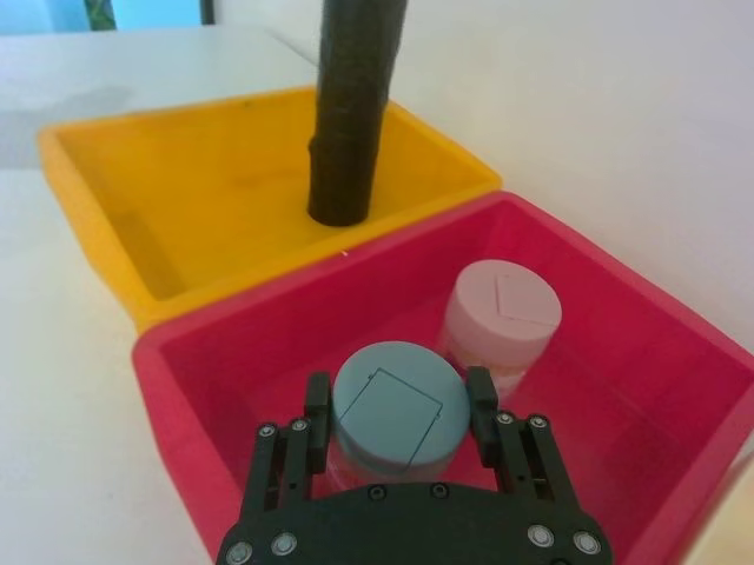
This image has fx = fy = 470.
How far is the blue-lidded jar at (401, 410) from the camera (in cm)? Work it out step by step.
Real span ≈ 4.7 cm
Edges: (333, 410), (469, 410)
Span in the image = 469 - 333 = 136 px
Distance = focal length * real span / span in the image = 470 * 4.7 / 136 = 16.2 cm
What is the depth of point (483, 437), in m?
0.15
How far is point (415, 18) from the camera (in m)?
0.45
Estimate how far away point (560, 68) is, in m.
0.35
